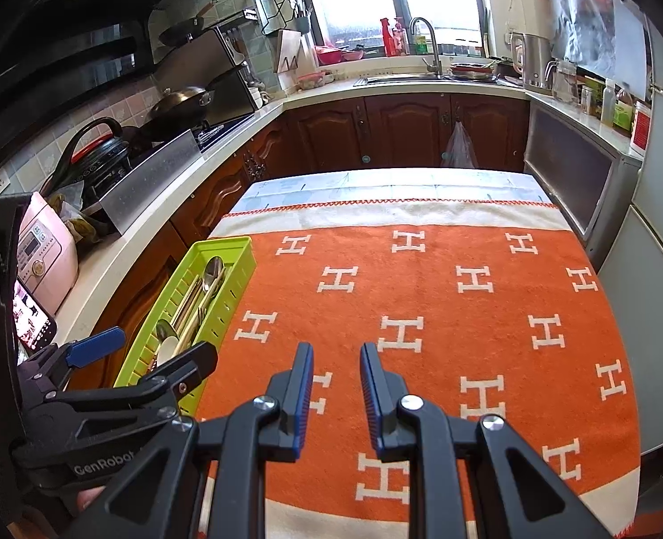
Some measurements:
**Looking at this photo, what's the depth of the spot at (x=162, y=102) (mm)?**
664

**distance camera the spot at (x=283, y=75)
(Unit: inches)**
43.9

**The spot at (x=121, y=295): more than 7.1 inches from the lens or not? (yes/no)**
Yes

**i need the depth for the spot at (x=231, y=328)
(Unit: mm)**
327

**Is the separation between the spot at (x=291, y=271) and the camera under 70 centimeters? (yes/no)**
Yes

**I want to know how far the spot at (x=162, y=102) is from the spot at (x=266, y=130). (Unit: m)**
0.418

